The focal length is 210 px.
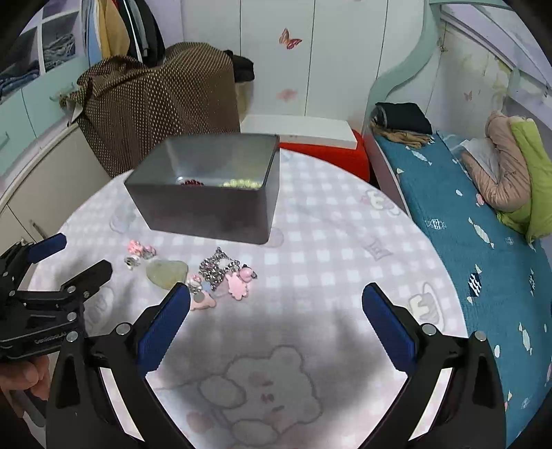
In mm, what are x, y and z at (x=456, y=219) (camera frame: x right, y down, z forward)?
(683, -21, 589)

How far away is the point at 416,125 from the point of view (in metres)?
0.840

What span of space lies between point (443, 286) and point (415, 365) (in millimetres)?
170

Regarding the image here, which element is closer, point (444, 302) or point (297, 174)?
point (444, 302)

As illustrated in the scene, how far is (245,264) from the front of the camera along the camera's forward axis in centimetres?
18.9

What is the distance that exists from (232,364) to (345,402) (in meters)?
0.089

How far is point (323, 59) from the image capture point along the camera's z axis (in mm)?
893

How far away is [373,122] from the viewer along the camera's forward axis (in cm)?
100.0

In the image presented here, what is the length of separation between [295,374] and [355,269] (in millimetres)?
106

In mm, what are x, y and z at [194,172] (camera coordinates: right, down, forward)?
(-106, -69, 260)

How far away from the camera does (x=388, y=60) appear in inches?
31.59

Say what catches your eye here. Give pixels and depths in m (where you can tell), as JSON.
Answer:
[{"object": "round table", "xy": [328, 241], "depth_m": 0.203}, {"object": "open closet", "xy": [127, 29]}, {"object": "bed", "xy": [459, 193]}]

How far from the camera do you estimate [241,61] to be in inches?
32.04

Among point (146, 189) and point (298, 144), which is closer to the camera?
point (146, 189)

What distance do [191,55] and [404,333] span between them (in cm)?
86.6

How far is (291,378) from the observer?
0.124 meters

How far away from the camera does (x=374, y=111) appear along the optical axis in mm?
1003

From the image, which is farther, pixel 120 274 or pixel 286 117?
pixel 286 117
